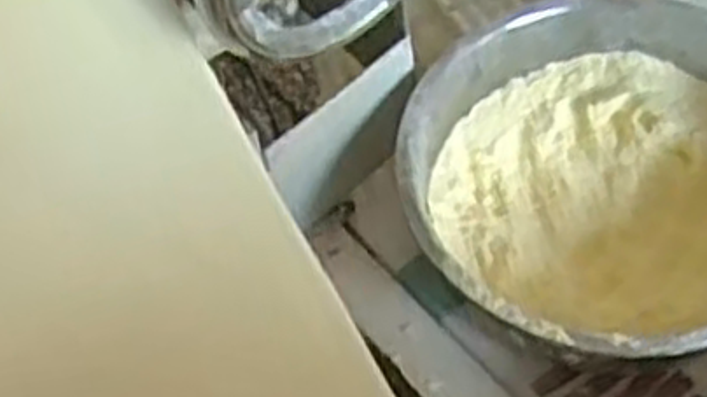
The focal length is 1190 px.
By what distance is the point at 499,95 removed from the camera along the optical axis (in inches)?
27.32

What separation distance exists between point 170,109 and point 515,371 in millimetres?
306

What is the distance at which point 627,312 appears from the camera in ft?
1.996

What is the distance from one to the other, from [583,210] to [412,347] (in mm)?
130

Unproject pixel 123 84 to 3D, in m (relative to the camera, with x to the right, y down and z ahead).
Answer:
(-0.073, -0.036, 0.386)

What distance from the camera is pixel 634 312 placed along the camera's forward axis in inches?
23.92

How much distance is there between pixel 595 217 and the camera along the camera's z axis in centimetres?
67.1

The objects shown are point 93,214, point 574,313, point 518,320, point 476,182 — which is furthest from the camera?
point 476,182

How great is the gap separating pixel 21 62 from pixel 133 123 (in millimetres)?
39

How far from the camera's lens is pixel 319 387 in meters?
0.423

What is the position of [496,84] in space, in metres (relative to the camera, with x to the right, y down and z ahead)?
(0.083, -0.066, 0.689)

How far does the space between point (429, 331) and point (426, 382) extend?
29mm

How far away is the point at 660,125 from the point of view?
67.7cm

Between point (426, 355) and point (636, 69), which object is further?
point (636, 69)

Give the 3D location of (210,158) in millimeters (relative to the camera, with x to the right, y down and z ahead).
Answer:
(-47, -13, 395)

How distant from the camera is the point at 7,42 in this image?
1.243ft

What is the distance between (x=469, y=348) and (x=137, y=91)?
1.032 feet

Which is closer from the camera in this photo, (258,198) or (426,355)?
(258,198)

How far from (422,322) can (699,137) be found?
193 millimetres

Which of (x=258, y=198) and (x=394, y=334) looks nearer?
(x=258, y=198)

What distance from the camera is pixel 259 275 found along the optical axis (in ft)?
1.342

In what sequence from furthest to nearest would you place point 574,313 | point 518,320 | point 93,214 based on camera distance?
point 574,313 > point 518,320 > point 93,214

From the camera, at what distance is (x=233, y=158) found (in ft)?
1.298
